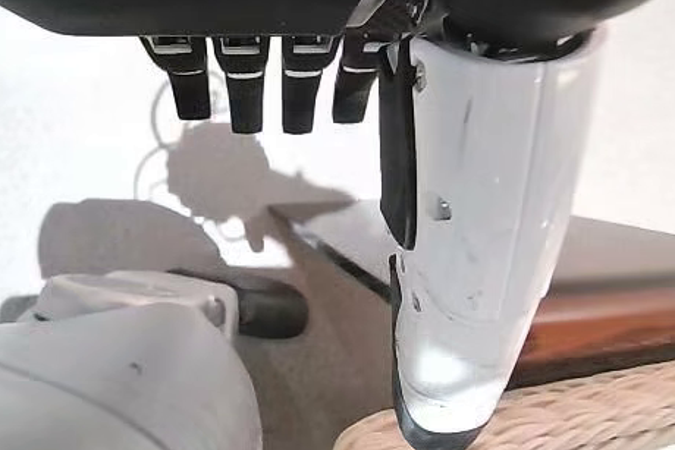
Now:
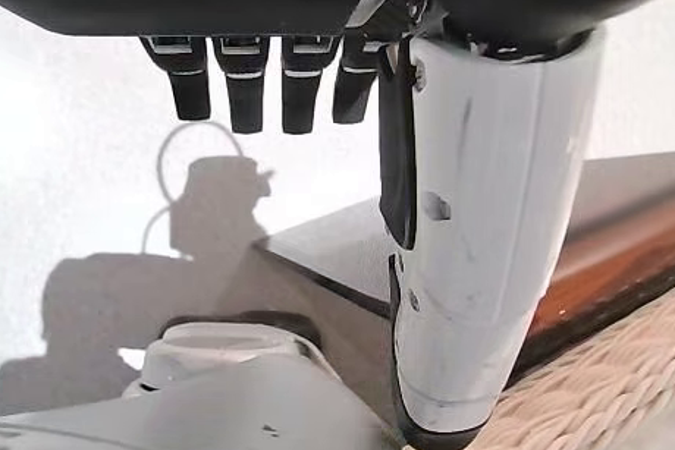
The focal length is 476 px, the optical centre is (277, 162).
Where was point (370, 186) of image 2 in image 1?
hidden
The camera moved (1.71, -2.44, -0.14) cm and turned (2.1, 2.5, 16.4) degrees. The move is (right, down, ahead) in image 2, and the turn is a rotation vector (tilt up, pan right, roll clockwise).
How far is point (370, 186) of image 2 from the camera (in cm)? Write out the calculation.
Match in image 1: hidden, so can't triangulate
Depth by eye: about 59.1 cm
